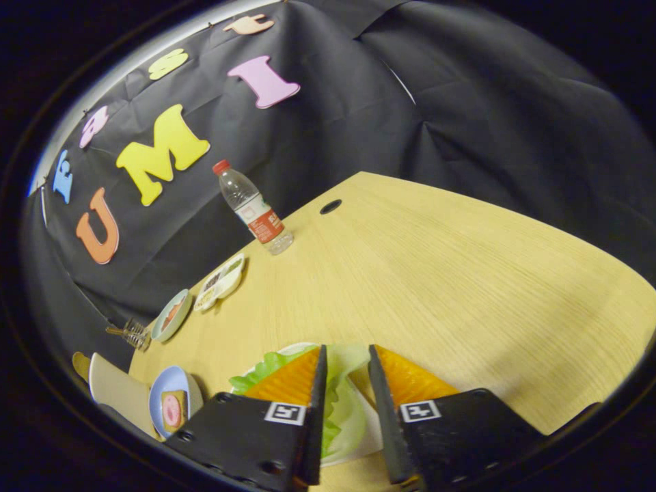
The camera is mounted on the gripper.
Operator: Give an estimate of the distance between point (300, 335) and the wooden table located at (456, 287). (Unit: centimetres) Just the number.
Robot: 16.3
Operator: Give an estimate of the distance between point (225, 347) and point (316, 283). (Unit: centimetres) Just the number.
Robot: 17.6
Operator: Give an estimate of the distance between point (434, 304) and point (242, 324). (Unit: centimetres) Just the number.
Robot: 26.2
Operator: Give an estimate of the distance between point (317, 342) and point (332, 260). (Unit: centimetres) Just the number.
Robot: 14.4
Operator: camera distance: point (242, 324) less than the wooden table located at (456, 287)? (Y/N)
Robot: N
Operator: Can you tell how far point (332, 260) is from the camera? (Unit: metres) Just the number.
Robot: 0.310
